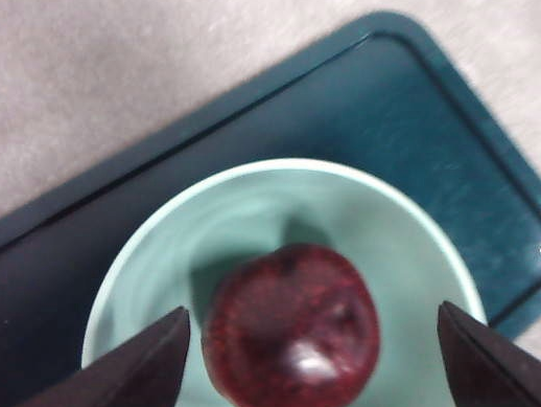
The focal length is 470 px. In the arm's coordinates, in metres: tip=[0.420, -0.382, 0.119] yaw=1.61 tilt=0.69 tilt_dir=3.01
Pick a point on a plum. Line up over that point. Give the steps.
Plum: pixel (290, 333)
Going straight down, the gripper lands at: (307, 325)
Error right in the image ~ -0.006 m
Error up in the image ~ -0.002 m
Image right, in the arm's axes = (cos(yaw), sin(yaw)) = (cos(1.61), sin(1.61)) = (-0.039, 0.999)
Image up, in the arm's axes = (-sin(yaw), cos(yaw)) = (-0.999, -0.039)
Move = error right * image right + error up * image up = -0.006 * (-0.039, 0.999) + (-0.002) * (-0.999, -0.039) = (0.002, -0.006) m
Goal = tip + move = (0.420, -0.382) + (0.002, -0.006) = (0.422, -0.388) m
Distance to move = sqrt(0.002**2 + (-0.006)**2) = 0.006 m
Lined up before the move (within 0.02 m)? 0.006 < 0.02, so yes
